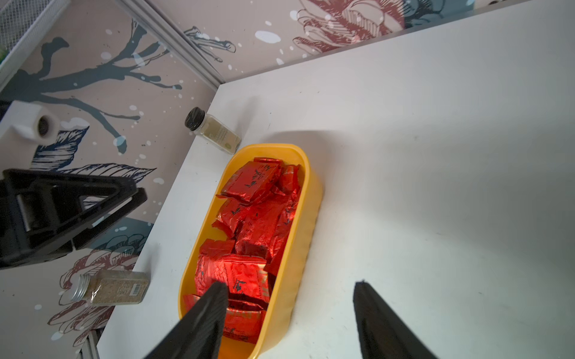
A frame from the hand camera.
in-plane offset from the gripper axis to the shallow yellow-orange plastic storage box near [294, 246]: 0.006 m right, 0.071 m down
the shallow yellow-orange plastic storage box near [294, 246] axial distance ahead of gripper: 0.102 m
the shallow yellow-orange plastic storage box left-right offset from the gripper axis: 0.006 m right
